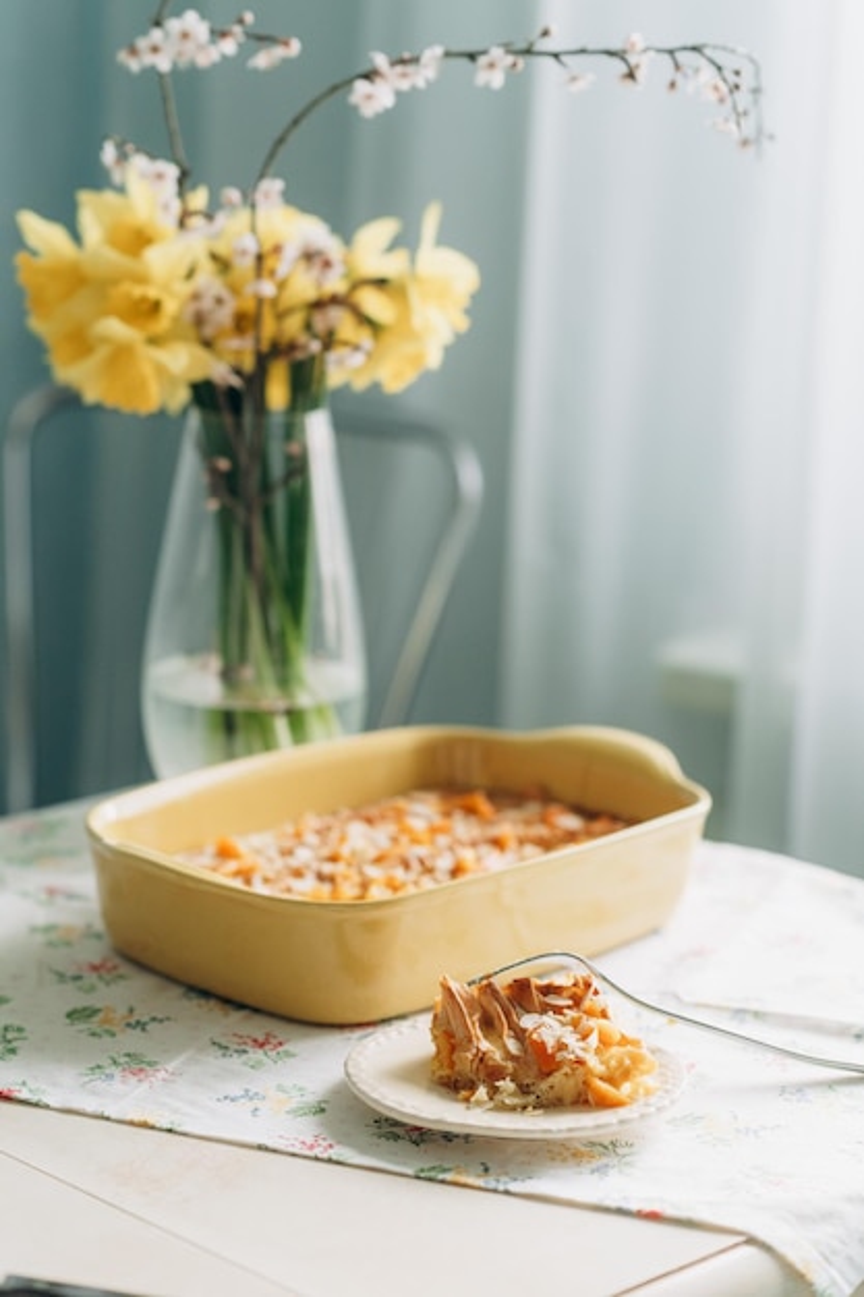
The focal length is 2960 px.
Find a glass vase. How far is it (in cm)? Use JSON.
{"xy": [251, 589], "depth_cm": 170.2}
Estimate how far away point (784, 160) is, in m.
2.01
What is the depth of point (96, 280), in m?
1.65
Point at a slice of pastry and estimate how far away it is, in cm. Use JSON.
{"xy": [535, 1045], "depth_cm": 133.4}
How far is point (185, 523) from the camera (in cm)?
171.4
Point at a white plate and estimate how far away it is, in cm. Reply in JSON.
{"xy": [442, 1111], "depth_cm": 131.6}
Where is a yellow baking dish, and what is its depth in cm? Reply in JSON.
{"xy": [398, 925], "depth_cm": 142.5}
